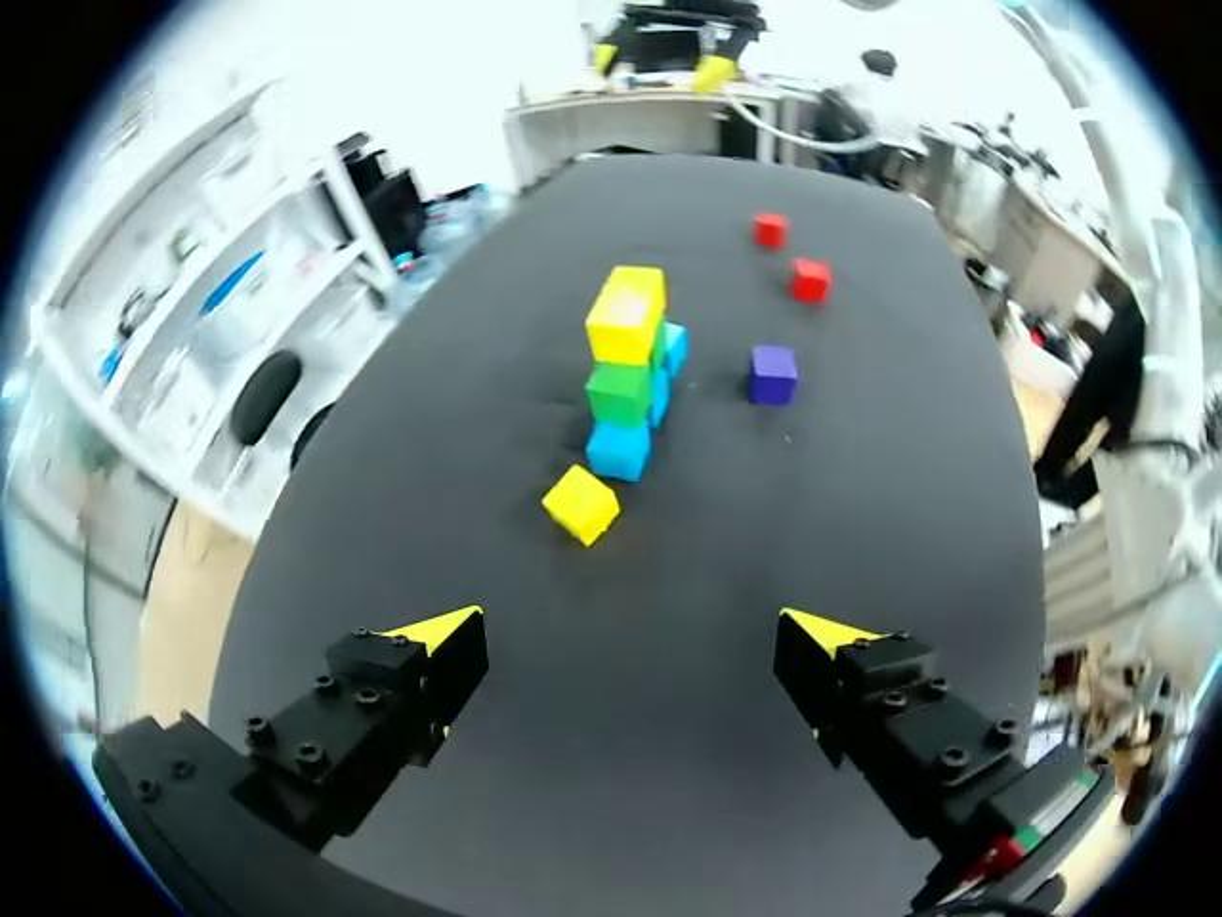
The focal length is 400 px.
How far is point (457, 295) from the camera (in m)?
0.41
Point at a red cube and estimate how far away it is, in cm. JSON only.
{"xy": [812, 276], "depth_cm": 31.0}
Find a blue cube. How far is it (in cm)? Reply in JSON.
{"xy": [617, 449], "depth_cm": 23.9}
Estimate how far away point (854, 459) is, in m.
0.25
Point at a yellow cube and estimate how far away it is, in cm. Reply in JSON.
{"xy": [583, 505], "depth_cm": 22.5}
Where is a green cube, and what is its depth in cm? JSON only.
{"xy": [617, 386], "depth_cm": 22.5}
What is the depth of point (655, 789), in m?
0.16
